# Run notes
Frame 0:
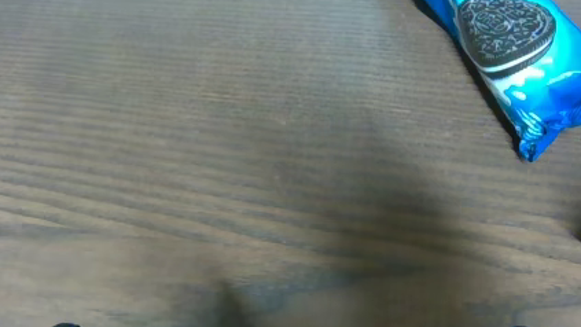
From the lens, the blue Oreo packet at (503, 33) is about 7.7 inches away.
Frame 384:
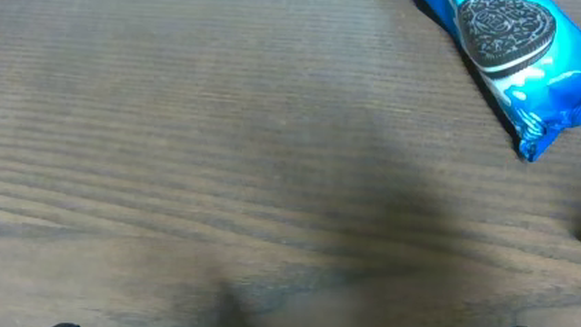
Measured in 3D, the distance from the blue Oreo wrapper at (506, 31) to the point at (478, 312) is 4.6 inches.
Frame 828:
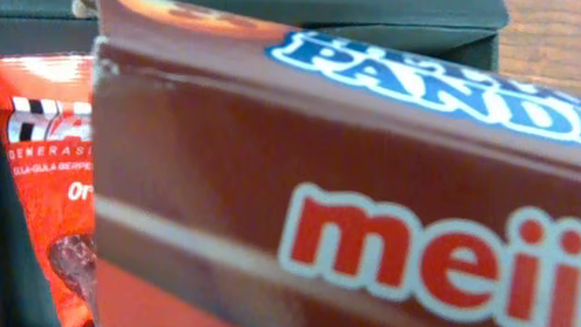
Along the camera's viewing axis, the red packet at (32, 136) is 6.7 inches out.
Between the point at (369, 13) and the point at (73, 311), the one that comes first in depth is the point at (369, 13).
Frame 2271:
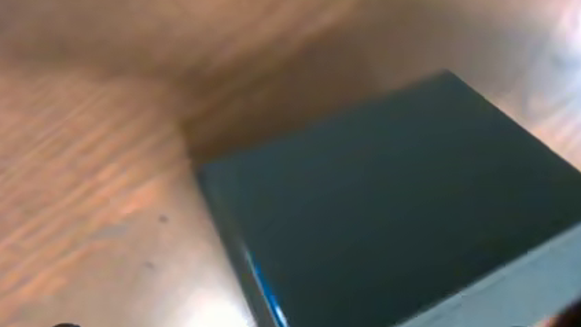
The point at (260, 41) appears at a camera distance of 15.6 inches.
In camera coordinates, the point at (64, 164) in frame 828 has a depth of 6.8 inches.
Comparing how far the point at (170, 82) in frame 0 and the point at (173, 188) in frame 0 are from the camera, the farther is the point at (170, 82) in frame 0.
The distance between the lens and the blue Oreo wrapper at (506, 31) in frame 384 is 7.6 inches.
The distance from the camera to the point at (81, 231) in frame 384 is 7.8 inches.
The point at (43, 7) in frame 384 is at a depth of 10.9 inches.
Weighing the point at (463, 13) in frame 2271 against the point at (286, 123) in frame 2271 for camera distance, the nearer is the point at (286, 123) in frame 2271.
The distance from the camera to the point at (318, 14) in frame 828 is 5.9 inches.
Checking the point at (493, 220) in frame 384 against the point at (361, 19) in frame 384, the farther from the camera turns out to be the point at (361, 19) in frame 384.
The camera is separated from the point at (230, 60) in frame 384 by 9.6 inches.
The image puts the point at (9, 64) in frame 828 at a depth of 6.3 inches.
